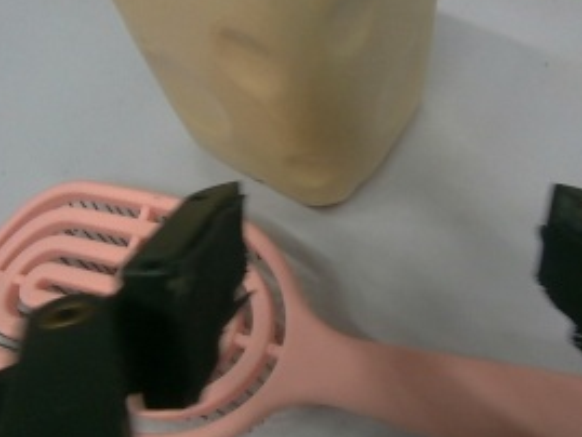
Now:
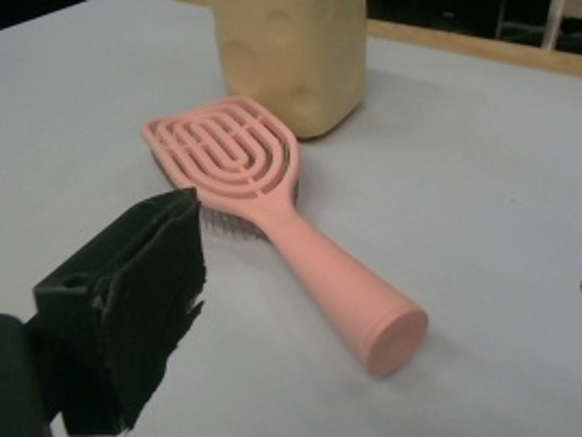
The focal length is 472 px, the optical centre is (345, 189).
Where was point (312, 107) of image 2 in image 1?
[323, 177]
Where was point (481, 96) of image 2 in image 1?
out of view
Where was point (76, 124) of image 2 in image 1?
out of view
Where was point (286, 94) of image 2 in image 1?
[277, 158]
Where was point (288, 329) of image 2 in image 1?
out of view
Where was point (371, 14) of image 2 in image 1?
out of view
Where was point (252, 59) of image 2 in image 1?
[204, 94]
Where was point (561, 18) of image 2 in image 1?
out of view
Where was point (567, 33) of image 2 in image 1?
out of view
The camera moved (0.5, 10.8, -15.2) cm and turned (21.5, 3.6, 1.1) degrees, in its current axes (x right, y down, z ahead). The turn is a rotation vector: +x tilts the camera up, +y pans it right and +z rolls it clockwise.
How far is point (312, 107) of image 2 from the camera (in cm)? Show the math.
Same point in image 1: (323, 177)
Lens distortion: small
With the camera's turn undone = (323, 177) rotated by (-21.5, -3.6, -1.1) degrees = (292, 362)
Disparity in y = 362 - 107 = 255 px
Pixels from centre = 362 - 189 = 173 px
Depth = (focal length × move down - pixels from centre × move ahead) / disparity = (472 × 10.8 - 173 × (-15.2)) / 255 = (5097.6 - (-2629.6)) / 255 = 7727.2 / 255 = 30.3 cm
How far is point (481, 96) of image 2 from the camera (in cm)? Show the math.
Same point in image 1: out of view, so can't triangulate
Depth by eye ≈ 36.9 cm
